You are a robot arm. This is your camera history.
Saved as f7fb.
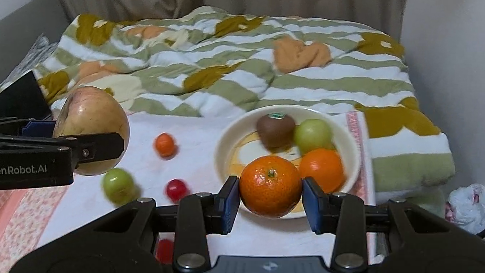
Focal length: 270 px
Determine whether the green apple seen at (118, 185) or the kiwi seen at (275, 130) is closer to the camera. the green apple
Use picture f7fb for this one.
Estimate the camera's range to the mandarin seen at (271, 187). 12.3 centimeters
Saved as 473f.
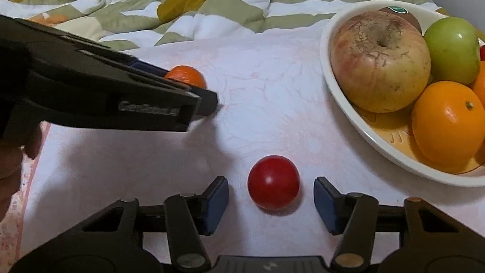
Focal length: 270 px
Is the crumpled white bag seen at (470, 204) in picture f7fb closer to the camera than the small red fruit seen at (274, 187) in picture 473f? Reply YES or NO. NO
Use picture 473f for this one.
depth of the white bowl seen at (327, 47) 19.6 centimeters
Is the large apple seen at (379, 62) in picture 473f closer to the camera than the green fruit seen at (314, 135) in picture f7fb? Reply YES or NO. YES
